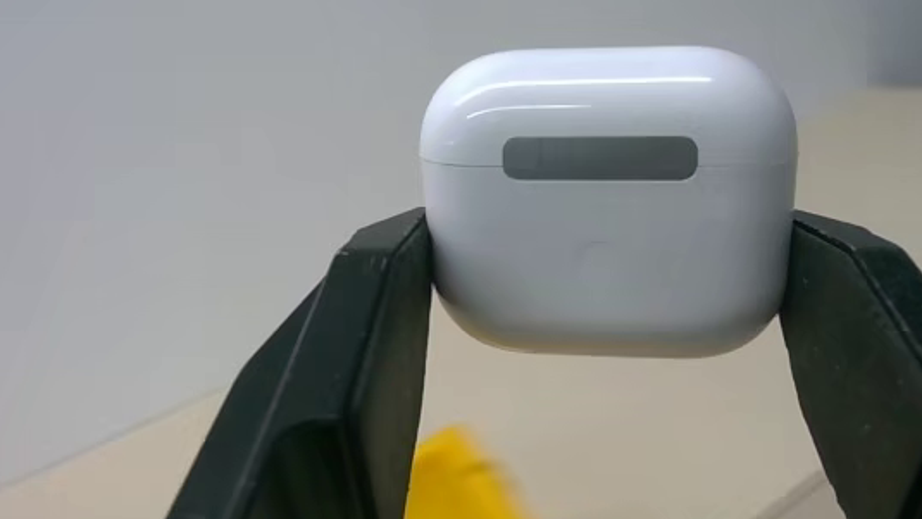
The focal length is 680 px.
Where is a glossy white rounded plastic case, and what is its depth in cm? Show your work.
Location: (610, 185)
Endpoints: (426, 201), (791, 201)
Span in pixels = 791 - 426 = 365 px
True span ≈ 4.7 cm
Distance from the camera = focal length * true span / span in pixels = 680 * 4.7 / 365 = 8.8 cm
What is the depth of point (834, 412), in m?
0.076
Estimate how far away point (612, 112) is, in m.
0.085
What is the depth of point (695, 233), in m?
0.086
